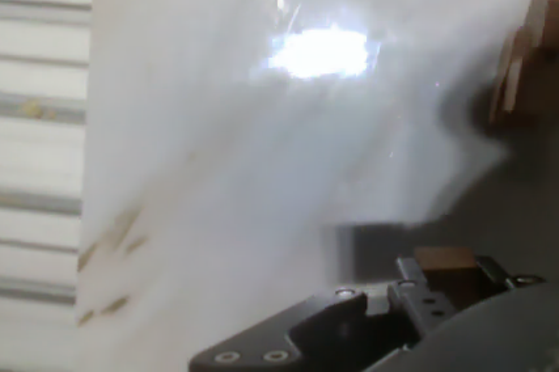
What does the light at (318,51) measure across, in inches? 0.8 inches
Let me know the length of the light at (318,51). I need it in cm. 4.5 centimetres
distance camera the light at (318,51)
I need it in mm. 274 millimetres
